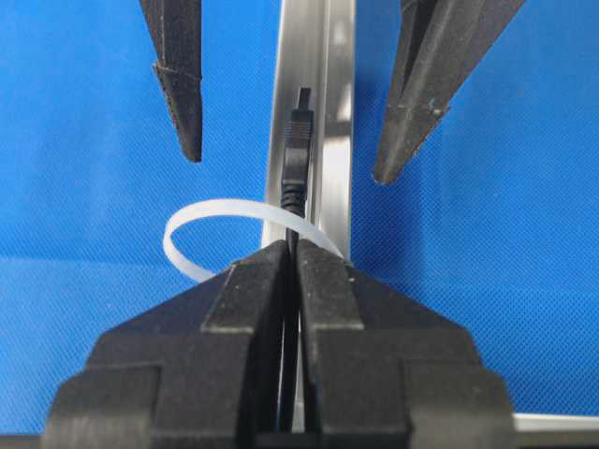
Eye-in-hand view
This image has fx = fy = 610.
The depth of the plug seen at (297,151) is 6.5 inches.
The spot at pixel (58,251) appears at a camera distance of 8.8 inches.
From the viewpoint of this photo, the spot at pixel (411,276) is 8.6 inches away.
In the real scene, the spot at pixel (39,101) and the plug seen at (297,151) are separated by 5.5 inches, point to point.
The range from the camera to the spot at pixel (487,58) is 10.2 inches.
